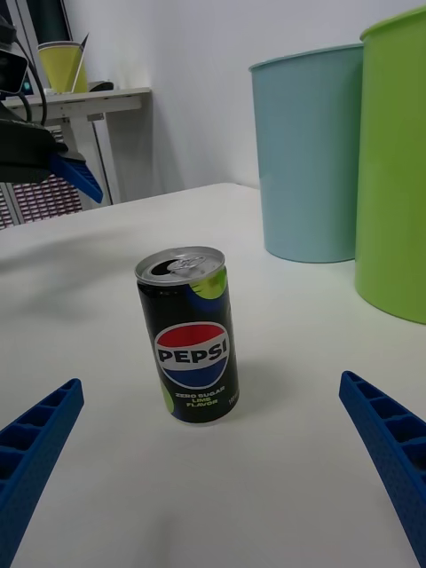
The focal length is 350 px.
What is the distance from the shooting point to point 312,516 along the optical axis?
0.163 meters

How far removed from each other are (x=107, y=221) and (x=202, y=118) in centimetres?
52.7

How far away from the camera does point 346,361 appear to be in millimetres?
259

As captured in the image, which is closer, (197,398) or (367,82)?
(197,398)

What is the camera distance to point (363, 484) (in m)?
0.174

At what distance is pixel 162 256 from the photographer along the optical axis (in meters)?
0.212

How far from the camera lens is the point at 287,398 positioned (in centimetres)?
23.2

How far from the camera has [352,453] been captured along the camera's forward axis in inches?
7.46

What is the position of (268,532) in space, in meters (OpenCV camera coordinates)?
(0.027, 0.114, 0.159)

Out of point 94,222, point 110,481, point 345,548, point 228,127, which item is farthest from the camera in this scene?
point 228,127

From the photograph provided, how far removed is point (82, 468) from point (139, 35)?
1600mm

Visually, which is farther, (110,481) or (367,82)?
(367,82)

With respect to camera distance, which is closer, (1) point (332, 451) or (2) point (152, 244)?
(1) point (332, 451)

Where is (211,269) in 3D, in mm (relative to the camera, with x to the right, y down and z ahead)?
(1, -9, 185)

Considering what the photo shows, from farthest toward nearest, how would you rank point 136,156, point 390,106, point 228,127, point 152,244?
point 136,156
point 228,127
point 152,244
point 390,106

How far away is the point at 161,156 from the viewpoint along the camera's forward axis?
1.511 m

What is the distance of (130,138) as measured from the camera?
1.935 metres

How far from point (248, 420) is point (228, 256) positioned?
0.287 m

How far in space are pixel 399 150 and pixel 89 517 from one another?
0.307 meters

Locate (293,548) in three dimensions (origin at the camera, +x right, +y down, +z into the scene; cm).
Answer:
(3.7, 11.5, 15.2)

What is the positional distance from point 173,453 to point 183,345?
0.218 feet

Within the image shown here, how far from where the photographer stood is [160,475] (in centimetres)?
19.2

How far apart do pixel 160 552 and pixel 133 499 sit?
31mm
